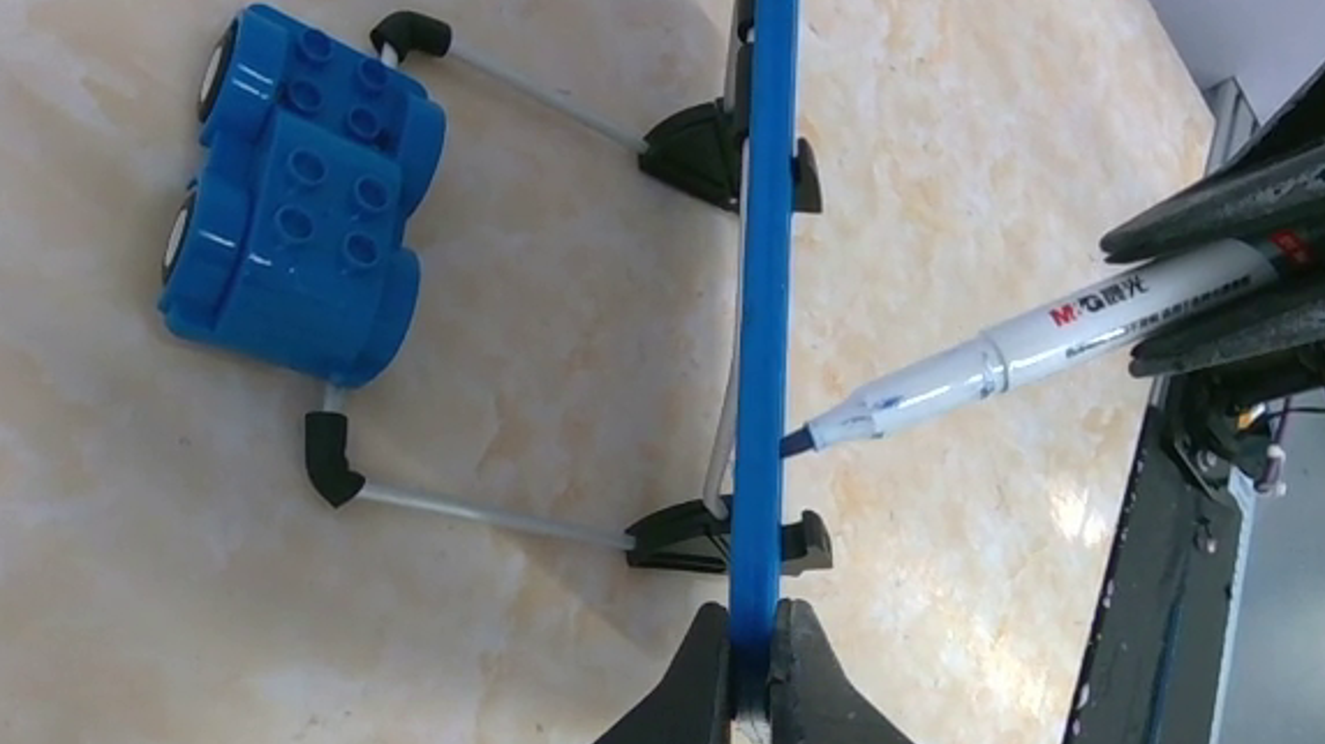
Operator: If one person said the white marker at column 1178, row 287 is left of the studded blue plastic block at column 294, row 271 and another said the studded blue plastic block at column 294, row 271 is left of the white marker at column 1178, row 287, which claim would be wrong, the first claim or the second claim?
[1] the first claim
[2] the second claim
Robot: 1
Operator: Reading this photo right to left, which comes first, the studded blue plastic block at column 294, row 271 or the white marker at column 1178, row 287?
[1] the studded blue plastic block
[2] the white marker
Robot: 2
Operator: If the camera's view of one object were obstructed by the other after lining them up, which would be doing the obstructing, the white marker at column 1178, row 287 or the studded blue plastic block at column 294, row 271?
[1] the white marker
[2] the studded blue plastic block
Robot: 1
